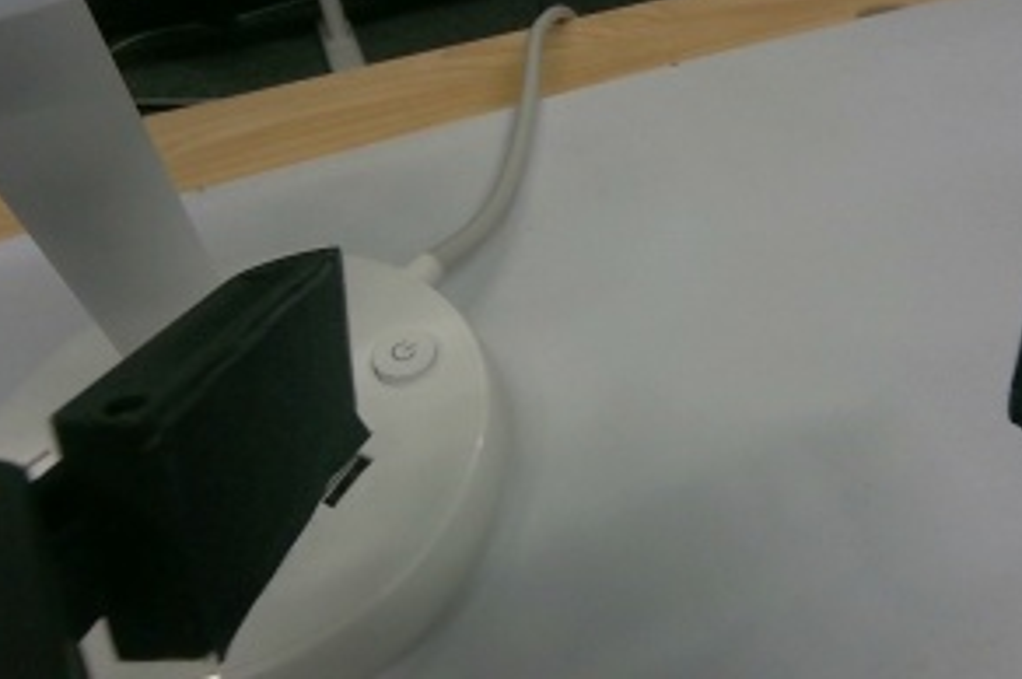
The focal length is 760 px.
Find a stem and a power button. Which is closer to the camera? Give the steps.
Stem: pixel (61, 173), depth ≈ 11.4 cm
Power button: pixel (404, 355), depth ≈ 18.5 cm
Depths: 11.4 < 18.5
Answer: stem
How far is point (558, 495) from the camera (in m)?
0.19
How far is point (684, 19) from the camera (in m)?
0.41
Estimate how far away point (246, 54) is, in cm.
153.8
